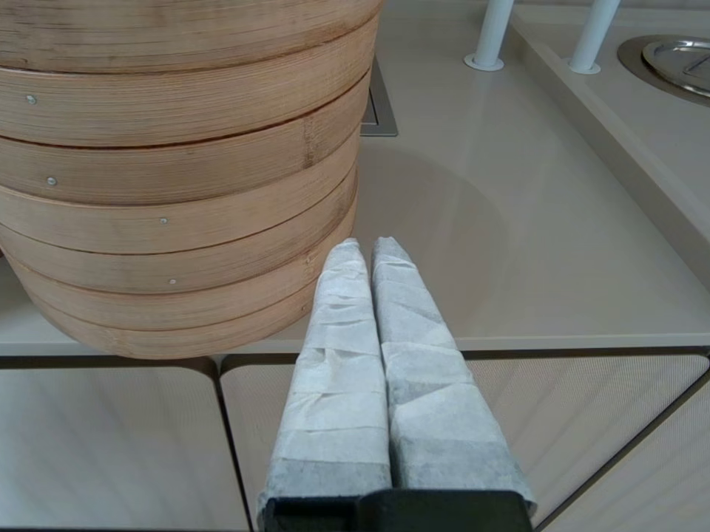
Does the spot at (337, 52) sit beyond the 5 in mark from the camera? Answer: yes
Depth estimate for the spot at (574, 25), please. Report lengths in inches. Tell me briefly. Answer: 32.0 in or so.
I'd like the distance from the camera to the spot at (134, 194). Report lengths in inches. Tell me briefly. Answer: Approximately 8.7 in.
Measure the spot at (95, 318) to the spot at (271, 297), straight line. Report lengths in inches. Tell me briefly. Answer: About 4.4 in apart.
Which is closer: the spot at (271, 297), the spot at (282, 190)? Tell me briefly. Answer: The spot at (282, 190), it seems.
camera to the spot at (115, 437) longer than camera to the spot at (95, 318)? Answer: yes
